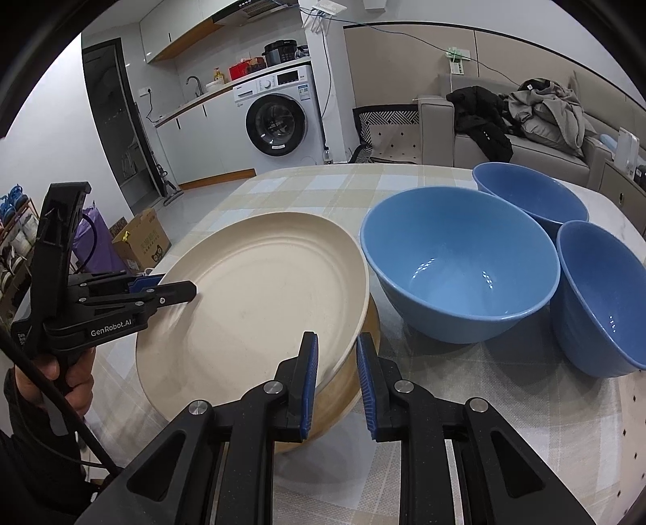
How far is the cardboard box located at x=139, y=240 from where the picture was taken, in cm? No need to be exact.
106cm
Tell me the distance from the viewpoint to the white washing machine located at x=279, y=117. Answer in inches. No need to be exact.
57in
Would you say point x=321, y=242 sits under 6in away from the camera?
nope
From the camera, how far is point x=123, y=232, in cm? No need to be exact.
102cm
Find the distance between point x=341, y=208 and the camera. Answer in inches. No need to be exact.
15in
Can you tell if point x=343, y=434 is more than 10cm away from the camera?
yep
